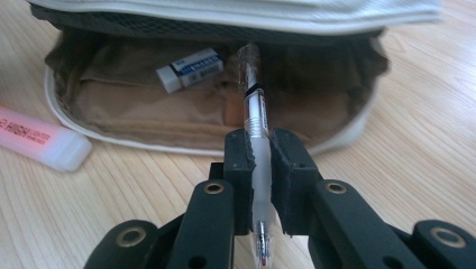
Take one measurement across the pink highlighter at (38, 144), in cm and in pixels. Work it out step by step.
Actual size ~ 2.3 cm
Edge pixels: (33, 158), (47, 124)
Size in pixels = sqrt((47 - 33)**2 + (158 - 124)**2) = 37 px
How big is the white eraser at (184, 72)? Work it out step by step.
Actual size ~ 4.6 cm
Edge pixels: (161, 82), (220, 58)
Size in pixels = sqrt((220 - 161)**2 + (82 - 58)**2) = 64 px
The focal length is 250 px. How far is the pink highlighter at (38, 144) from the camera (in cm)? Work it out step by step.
Distance from the camera = focal length * actual size / size in pixels = 250 * 2.3 / 37 = 15.5 cm
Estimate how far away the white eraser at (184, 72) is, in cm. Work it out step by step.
Distance from the camera = focal length * actual size / size in pixels = 250 * 4.6 / 64 = 18.0 cm
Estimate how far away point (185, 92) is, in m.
0.18
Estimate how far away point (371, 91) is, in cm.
16.5
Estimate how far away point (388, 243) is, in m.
0.05
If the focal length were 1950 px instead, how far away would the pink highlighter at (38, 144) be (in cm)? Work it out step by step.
Distance from the camera = focal length * actual size / size in pixels = 1950 * 2.3 / 37 = 121.2 cm
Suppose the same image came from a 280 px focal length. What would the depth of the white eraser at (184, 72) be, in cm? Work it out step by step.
Distance from the camera = focal length * actual size / size in pixels = 280 * 4.6 / 64 = 20.1 cm
